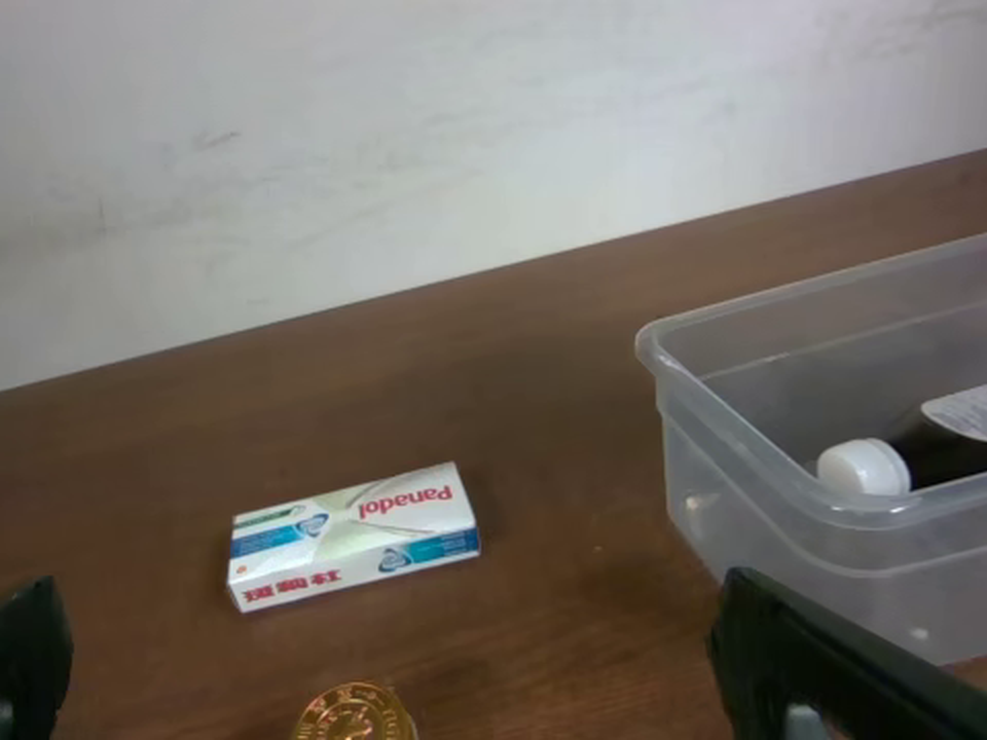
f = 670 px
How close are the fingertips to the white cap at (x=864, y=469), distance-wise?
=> Around 28.0 cm.
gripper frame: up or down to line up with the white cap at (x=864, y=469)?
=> Down.
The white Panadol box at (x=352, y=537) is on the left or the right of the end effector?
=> Left.
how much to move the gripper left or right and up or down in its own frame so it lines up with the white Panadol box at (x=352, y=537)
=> Left by 2.2 cm and down by 14.4 cm.
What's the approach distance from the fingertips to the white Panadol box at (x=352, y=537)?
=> Around 18.6 cm.
